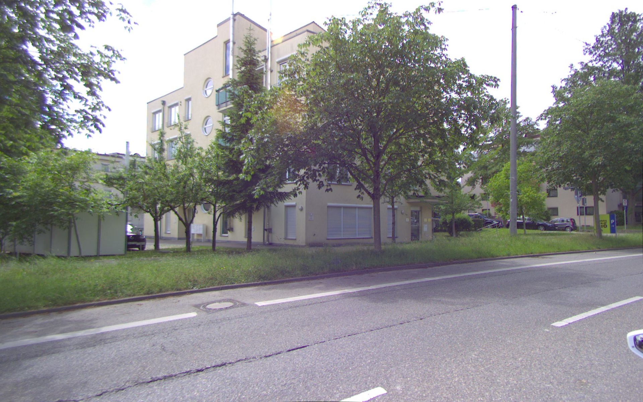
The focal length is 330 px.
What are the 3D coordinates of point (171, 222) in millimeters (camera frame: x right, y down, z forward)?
(-12924, 1567, 27911)

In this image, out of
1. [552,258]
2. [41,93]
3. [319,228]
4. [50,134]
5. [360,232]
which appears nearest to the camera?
[41,93]

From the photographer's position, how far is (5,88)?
22.4ft

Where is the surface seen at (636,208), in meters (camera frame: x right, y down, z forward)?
(43.98, 0.69, 46.36)

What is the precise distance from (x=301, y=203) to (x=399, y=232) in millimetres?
7893

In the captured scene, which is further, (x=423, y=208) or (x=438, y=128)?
(x=423, y=208)

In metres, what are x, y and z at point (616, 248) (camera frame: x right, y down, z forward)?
(12.79, 1.88, 14.41)

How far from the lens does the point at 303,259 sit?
390 inches

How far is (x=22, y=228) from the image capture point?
11170 millimetres

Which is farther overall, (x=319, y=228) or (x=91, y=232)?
(x=319, y=228)

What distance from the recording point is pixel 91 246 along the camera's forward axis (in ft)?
45.2

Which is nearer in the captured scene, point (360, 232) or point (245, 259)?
point (245, 259)

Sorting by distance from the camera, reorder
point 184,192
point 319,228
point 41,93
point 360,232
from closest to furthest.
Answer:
point 41,93
point 184,192
point 319,228
point 360,232

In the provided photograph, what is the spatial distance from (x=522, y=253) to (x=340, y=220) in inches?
408

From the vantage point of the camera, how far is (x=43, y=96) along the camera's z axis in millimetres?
6905

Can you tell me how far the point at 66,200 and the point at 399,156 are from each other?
498 inches

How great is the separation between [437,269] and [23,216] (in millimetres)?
13722

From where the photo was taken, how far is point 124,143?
1590 cm

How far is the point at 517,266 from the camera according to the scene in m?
9.33

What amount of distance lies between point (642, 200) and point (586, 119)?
134 ft

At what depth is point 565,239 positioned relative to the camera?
611 inches

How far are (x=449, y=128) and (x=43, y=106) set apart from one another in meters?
10.9

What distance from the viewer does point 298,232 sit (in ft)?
63.1
